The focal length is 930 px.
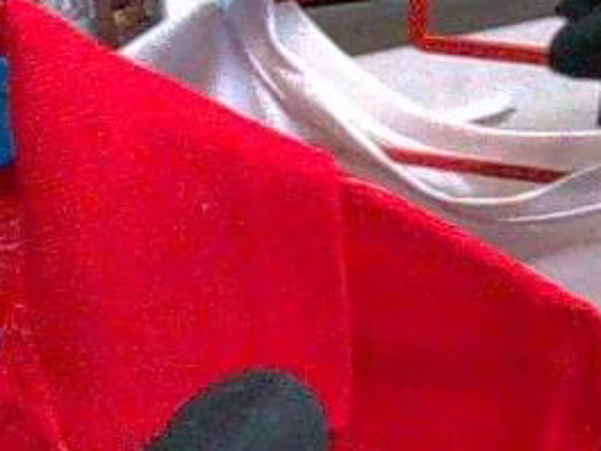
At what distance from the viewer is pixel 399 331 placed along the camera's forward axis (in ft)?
0.699

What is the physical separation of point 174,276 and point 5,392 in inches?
2.12

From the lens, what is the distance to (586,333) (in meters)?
0.207

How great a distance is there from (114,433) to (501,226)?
0.172 m

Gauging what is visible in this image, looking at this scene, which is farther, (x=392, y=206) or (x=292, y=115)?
(x=292, y=115)

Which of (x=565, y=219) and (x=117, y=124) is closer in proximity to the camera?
(x=117, y=124)

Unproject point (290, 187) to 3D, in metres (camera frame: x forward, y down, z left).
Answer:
(0.196, -0.007, 0.002)

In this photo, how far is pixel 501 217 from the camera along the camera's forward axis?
13.05 inches

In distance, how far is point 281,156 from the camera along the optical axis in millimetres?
197

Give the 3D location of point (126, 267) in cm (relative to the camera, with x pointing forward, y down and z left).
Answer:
(20.1, 0.9, 3.6)

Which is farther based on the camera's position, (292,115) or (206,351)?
(292,115)

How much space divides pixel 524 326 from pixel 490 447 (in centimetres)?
3.6

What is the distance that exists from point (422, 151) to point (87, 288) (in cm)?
17.7

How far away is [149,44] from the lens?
1.138ft

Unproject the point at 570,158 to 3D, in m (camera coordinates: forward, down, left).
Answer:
(0.338, -0.025, -0.099)

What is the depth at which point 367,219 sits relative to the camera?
200mm

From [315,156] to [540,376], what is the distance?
0.074m

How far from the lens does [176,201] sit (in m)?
0.200

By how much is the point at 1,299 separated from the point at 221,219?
0.063 m

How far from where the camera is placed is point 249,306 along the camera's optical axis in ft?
0.673

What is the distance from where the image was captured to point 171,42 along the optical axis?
34.9 cm
